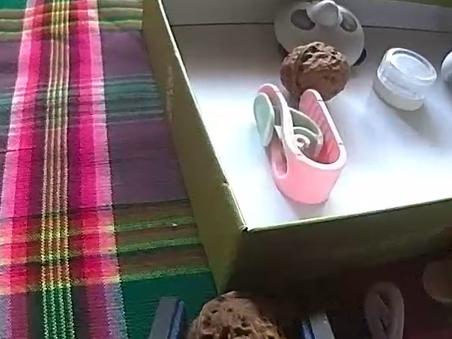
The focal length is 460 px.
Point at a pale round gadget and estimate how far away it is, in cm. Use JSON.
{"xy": [320, 24], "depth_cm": 20.5}
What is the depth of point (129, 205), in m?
0.149
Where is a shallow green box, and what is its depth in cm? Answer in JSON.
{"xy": [390, 241], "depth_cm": 13.3}
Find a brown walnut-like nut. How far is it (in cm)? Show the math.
Location: (315, 67)
Endpoints: (307, 44), (324, 100)
Size in pixels = sqrt((324 - 307)^2 + (100 - 44)^2) = 59 px
Actual size ≈ 2.4 cm
Depth = focal length * actual size / size in pixels = 460 * 2.4 / 59 = 18.7 cm
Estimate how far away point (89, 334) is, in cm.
12.1
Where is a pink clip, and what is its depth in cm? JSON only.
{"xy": [303, 151], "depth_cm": 15.9}
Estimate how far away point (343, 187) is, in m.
0.168
